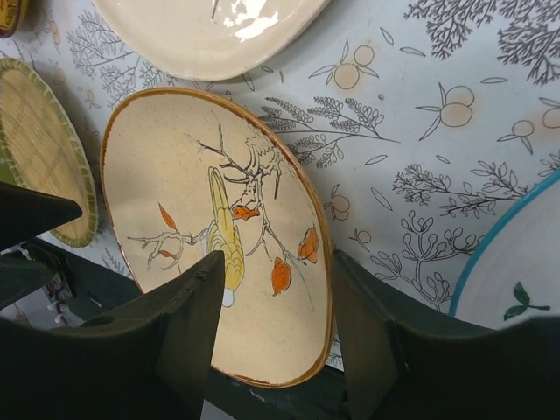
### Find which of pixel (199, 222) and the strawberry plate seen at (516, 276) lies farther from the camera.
pixel (199, 222)

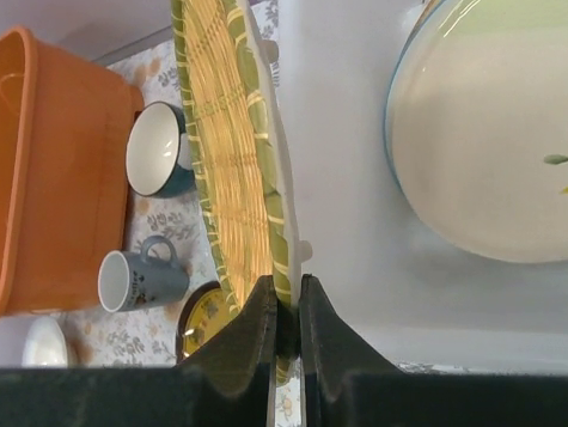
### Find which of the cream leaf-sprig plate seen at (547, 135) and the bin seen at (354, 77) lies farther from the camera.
the bin

